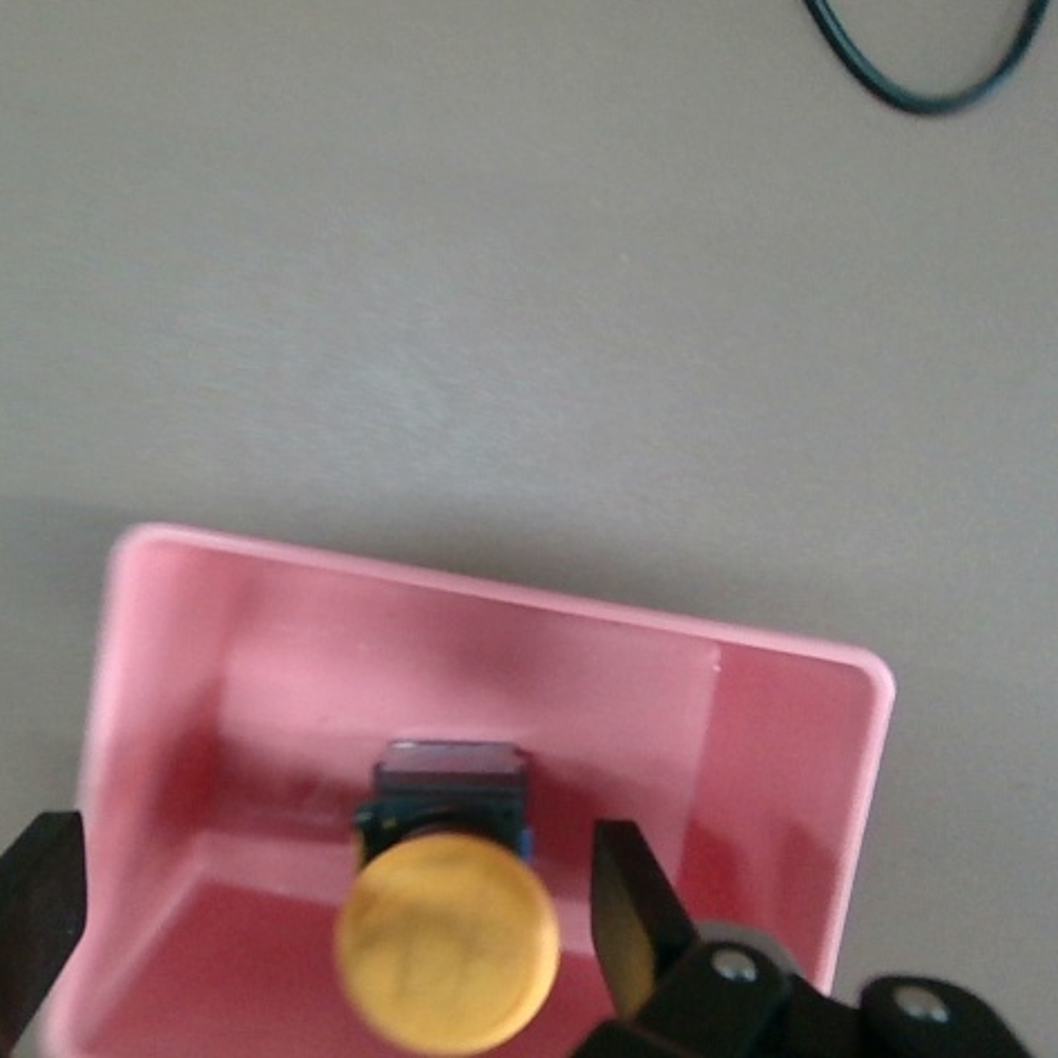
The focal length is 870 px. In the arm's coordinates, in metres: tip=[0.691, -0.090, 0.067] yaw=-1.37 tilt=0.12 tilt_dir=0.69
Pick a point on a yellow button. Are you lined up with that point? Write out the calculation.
Yellow button: pixel (447, 943)
Spot straight below the gripper: (367, 769)
Offset right in the picture ~ 0.020 m
Offset up in the picture ~ -0.013 m
Picture right, in the arm's axes = (cos(yaw), sin(yaw)) = (cos(-1.37), sin(-1.37)) = (0.199, -0.980)
Picture up, in the arm's axes = (-sin(yaw), cos(yaw)) = (0.980, 0.199)
Move = offset right * picture right + offset up * picture up = 0.020 * (0.199, -0.980) + (-0.013) * (0.980, 0.199) = (-0.009, -0.022) m
Goal = tip + move = (0.691, -0.090) + (-0.009, -0.022) = (0.682, -0.112) m
Distance to move = sqrt((-0.009)**2 + (-0.022)**2) = 0.024 m
Lined up (within 0.02 m)? 0.024 >= 0.02, so no
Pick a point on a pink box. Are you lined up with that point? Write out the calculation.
Pink box: pixel (775, 722)
Spot straight below the gripper: (367, 769)
Offset right in the picture ~ 0.095 m
Offset up in the picture ~ 0.013 m
Picture right, in the arm's axes = (cos(yaw), sin(yaw)) = (cos(-1.37), sin(-1.37)) = (0.199, -0.980)
Picture up, in the arm's axes = (-sin(yaw), cos(yaw)) = (0.980, 0.199)
Move = offset right * picture right + offset up * picture up = 0.095 * (0.199, -0.980) + 0.013 * (0.980, 0.199) = (0.032, -0.091) m
Goal = tip + move = (0.691, -0.090) + (0.032, -0.091) = (0.723, -0.181) m
Distance to move = sqrt(0.032**2 + (-0.091)**2) = 0.096 m
Lined up (within 0.02 m)? 0.096 >= 0.02, so no
